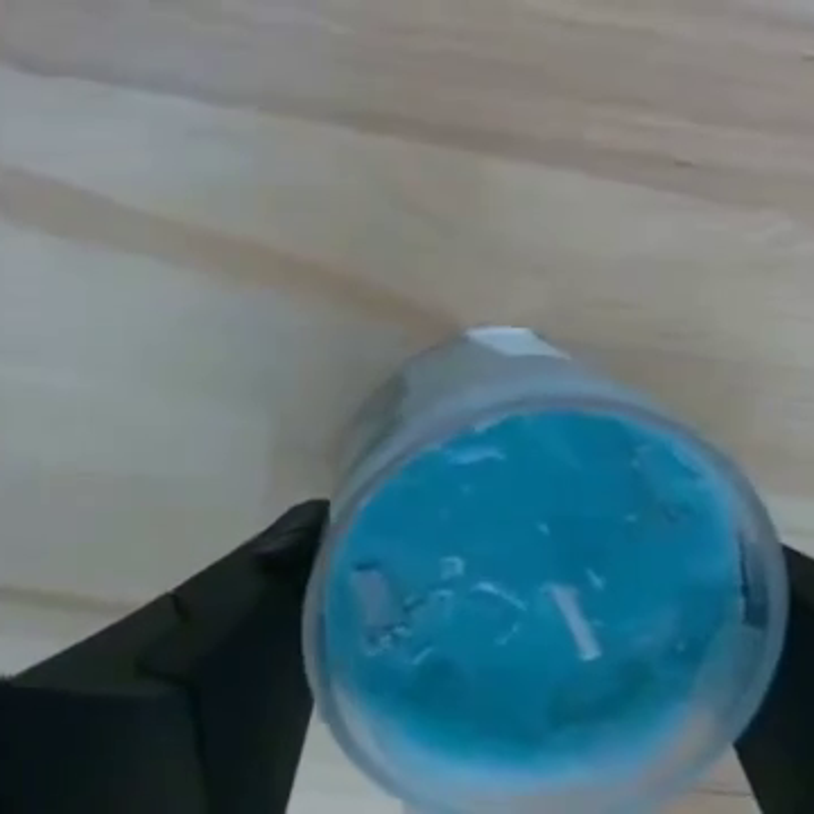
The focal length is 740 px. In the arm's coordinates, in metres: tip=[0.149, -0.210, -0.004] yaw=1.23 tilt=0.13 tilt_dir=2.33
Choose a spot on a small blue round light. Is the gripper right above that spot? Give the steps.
Small blue round light: pixel (541, 575)
Going straight down, the gripper lands at: (511, 533)
Error right in the image ≈ -0.001 m
Error up in the image ≈ 0.009 m (measured parallel to the ground, though from here the point appears below the landing spot)
Image right, in the arm's axes = (cos(yaw), sin(yaw)) = (cos(1.23), sin(1.23)) = (0.334, 0.942)
Image up, in the arm's axes = (-sin(yaw), cos(yaw)) = (-0.942, 0.334)
Move = error right × image right + error up × image up = -0.001 × (0.334, 0.942) + 0.009 × (-0.942, 0.334) = (-0.009, 0.002) m
Goal = tip + move = (0.149, -0.210) + (-0.009, 0.002) = (0.140, -0.208) m
Distance to move = √((-0.009)² + 0.002²) = 0.009 m
Lined up (within 0.02 m)? 0.009 < 0.02, so yes
